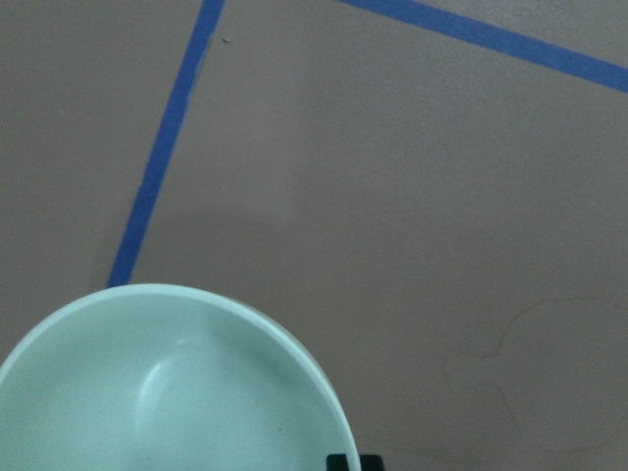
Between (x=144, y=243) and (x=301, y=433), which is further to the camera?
(x=144, y=243)

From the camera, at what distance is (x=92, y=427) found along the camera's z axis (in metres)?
0.180

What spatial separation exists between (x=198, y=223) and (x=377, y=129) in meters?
0.093

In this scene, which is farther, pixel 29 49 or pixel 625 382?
pixel 29 49

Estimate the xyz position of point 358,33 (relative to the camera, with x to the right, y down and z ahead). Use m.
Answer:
(0.020, -0.091, 0.205)

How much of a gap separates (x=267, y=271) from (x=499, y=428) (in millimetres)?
125

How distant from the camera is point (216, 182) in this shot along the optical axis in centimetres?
21.1

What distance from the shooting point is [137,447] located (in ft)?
0.615

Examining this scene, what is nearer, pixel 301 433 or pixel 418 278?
pixel 301 433

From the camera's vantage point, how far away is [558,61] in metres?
0.198

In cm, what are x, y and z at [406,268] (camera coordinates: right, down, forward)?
(4.2, 1.5, 20.3)

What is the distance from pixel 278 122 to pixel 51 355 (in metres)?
0.132

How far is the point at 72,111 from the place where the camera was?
217mm

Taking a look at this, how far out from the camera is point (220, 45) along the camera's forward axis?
211mm

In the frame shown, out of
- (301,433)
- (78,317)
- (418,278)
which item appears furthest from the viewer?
(418,278)

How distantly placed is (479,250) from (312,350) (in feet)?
0.286

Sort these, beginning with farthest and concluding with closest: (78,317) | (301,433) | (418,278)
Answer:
(418,278)
(301,433)
(78,317)

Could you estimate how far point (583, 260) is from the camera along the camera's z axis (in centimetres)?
19.7

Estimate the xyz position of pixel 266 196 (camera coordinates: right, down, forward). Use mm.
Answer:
(-22, -17, 209)

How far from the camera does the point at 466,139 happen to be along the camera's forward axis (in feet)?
0.660

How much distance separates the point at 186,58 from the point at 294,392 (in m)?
0.158

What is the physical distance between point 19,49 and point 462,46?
0.211 metres

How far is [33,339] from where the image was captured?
15.8 cm
